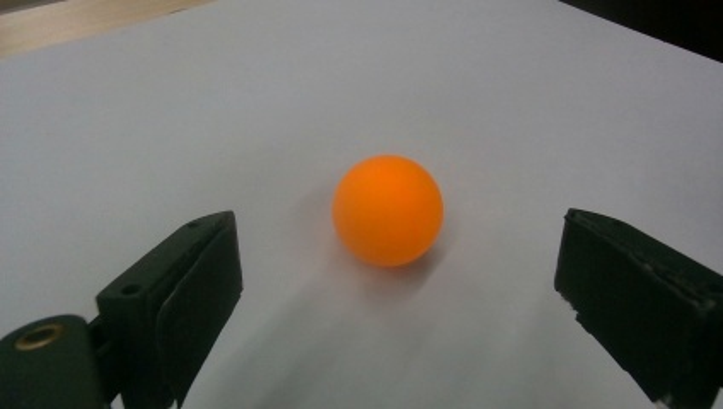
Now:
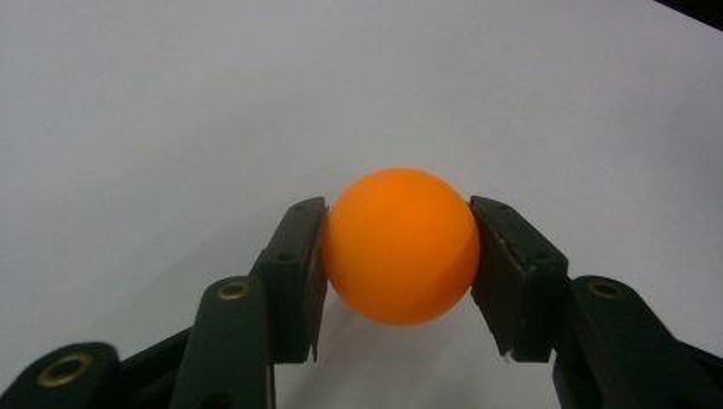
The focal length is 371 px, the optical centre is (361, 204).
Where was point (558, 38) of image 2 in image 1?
[572, 96]
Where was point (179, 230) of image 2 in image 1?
hidden
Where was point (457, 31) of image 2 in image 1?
[456, 94]
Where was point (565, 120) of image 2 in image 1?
[586, 197]
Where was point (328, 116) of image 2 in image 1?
[300, 207]
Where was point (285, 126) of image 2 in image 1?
[248, 223]
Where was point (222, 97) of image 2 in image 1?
[179, 189]
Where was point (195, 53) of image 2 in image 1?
[157, 136]
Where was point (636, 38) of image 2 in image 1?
[663, 91]
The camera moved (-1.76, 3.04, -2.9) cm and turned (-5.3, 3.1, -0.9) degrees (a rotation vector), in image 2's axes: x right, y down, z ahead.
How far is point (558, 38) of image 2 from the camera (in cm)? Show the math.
Same point in image 1: (572, 96)
Lens distortion: small
Corrected for the turn = (572, 96) rotated by (5.3, -3.1, 0.9) degrees = (554, 65)
Disparity in y = 65 − 38 = 27 px
Pixels from centre = 65 − 204 = -139 px
Depth = (focal length × move down − pixels from centre × move ahead) ÷ disparity = (371 × 3.04 − (-139) × (-2.9)) ÷ 27 = (1127.84 − 403.1) ÷ 27 = 724.74 ÷ 27 = 26.8 cm
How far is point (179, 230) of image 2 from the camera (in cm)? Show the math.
Same point in image 1: hidden, so can't triangulate
Estimated depth ≈ 14.1 cm
